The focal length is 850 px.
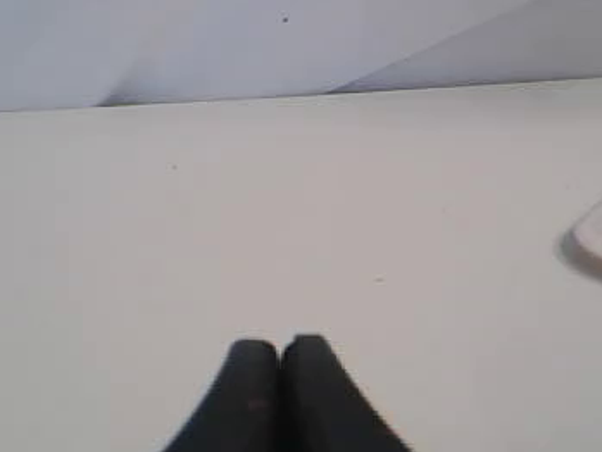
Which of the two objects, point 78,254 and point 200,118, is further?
point 200,118

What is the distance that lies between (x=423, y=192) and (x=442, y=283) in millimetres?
107

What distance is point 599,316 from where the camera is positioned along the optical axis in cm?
44.9

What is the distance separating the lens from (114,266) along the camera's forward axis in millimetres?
508

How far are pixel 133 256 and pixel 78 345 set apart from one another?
8.6cm

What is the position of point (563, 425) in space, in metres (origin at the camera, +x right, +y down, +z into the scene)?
(0.116, 0.088, 0.384)

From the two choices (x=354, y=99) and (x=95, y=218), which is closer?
(x=95, y=218)

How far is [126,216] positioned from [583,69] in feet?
1.36

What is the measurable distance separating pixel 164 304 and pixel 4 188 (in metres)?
0.20

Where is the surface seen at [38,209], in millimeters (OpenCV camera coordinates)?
(-179, -11, 574)

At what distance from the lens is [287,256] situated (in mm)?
509

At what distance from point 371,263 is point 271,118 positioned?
22.8 cm

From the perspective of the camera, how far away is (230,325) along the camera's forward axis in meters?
0.45

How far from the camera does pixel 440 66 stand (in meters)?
0.72

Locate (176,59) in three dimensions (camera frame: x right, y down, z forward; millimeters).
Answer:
(-105, -141, 711)

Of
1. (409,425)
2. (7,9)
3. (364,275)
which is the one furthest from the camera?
(7,9)

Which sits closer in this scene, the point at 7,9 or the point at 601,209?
the point at 601,209

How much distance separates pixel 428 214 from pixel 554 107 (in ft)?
0.66

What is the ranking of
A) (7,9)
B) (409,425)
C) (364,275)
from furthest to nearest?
1. (7,9)
2. (364,275)
3. (409,425)

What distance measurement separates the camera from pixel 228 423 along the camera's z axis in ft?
0.32

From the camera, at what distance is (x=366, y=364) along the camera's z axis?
42.2 cm

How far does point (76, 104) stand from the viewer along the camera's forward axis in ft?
2.41

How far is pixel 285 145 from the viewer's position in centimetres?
64.3
